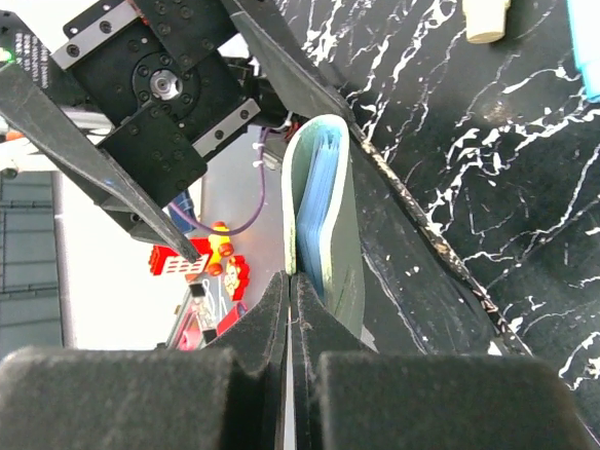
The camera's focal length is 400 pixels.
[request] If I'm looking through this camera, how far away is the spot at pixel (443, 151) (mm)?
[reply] About 351 mm.
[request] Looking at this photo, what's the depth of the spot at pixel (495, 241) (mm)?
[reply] About 313 mm.
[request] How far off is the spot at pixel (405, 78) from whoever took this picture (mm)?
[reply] About 385 mm.
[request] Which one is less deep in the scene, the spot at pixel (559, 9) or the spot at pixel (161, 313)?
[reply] The spot at pixel (559, 9).
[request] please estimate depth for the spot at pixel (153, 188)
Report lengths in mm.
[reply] About 232 mm.
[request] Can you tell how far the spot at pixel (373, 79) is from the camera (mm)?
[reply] About 420 mm.
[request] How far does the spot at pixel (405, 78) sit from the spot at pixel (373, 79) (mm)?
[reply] About 44 mm.
